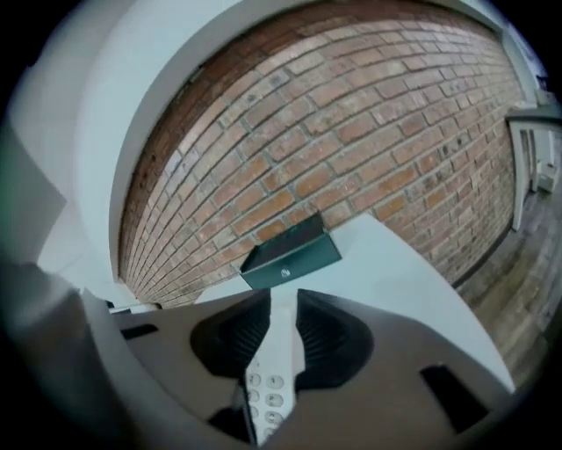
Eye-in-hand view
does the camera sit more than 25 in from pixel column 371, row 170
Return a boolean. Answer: False
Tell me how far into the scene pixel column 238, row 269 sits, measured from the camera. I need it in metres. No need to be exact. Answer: 0.52
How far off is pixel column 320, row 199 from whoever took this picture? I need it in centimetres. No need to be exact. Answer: 37
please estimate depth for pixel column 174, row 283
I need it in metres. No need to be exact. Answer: 0.69
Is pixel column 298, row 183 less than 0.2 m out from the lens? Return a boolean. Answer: False
